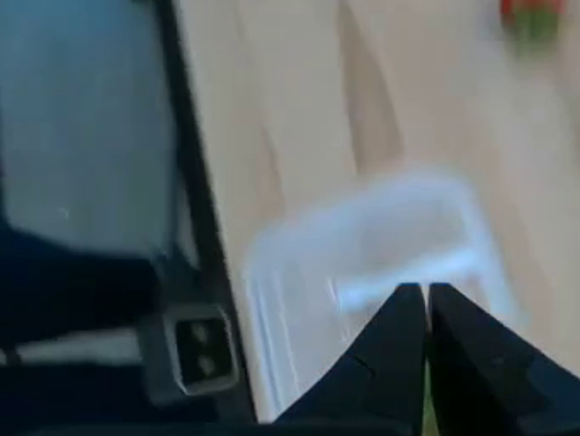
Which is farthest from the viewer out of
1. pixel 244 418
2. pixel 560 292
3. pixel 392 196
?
pixel 244 418

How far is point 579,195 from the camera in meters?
0.246

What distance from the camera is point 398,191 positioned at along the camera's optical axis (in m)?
0.298

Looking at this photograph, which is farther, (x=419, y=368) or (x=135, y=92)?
(x=135, y=92)

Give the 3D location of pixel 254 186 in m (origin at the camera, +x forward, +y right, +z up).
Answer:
(0.354, -0.021, 0.020)

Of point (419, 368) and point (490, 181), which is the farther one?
point (490, 181)

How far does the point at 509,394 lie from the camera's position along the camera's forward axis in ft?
0.202

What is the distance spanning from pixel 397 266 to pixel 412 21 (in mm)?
138

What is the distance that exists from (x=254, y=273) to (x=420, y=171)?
12.1 cm

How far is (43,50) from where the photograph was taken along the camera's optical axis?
1.388 m

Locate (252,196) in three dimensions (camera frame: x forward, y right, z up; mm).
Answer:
(354, -22, 13)

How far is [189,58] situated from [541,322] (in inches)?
11.28

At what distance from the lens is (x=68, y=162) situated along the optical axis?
1.286 metres

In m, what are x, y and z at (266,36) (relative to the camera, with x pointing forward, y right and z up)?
(0.361, -0.014, 0.116)

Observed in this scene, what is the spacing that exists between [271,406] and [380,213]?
0.129 meters

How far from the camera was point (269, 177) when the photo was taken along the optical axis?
1.142 ft

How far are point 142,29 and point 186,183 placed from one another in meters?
0.128

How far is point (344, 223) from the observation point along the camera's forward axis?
0.315 m

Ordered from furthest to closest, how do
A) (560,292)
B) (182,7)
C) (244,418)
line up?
1. (182,7)
2. (244,418)
3. (560,292)

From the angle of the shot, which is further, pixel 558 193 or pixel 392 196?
pixel 392 196

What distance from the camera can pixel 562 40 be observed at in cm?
25.7

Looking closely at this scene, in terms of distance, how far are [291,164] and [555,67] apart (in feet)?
0.522

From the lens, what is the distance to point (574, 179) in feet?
0.813
